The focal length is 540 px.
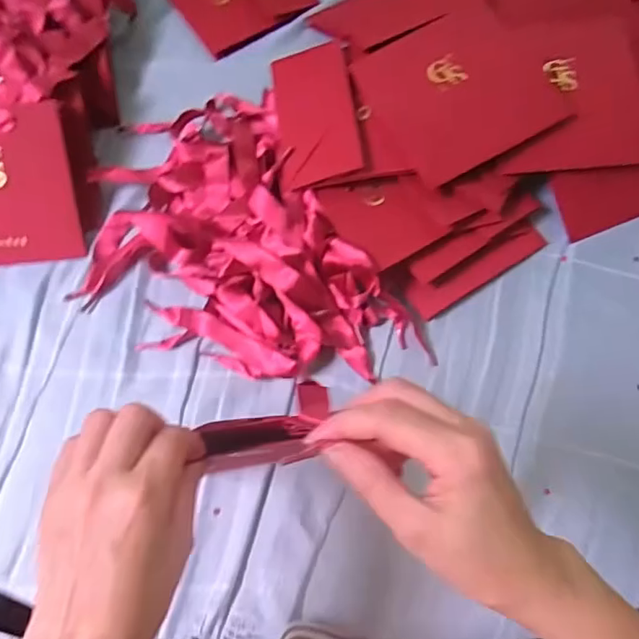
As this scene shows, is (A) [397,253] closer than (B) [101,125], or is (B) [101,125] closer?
(A) [397,253]

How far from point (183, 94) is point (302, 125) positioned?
16.5 cm

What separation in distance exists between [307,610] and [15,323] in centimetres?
34.9

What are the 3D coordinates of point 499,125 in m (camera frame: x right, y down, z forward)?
(0.153, -0.165, 0.455)

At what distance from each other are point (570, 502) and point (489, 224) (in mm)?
238

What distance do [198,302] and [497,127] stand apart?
0.302 meters

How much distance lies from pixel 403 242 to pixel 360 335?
0.288 feet

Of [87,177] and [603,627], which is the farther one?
[87,177]

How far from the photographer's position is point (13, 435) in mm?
467

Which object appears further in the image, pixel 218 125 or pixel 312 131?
pixel 218 125

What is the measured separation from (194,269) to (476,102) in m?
0.286

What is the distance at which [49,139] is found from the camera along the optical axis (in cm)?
48.2

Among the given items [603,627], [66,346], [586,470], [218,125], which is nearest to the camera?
[603,627]

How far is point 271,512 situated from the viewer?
43.9 centimetres

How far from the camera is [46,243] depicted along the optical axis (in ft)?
1.680

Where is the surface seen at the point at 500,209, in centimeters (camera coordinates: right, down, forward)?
(15.7, -9.5, 46.6)

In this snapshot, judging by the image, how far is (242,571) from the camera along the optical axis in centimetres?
42.8

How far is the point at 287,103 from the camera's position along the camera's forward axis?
485 millimetres

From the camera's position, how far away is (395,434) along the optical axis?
0.812 feet

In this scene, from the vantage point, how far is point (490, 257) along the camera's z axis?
48.9 centimetres

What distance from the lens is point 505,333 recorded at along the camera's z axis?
0.473m

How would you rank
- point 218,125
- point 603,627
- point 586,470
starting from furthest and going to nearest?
point 218,125 > point 586,470 > point 603,627

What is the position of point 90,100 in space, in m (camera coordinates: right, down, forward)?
(-0.225, -0.217, 0.535)
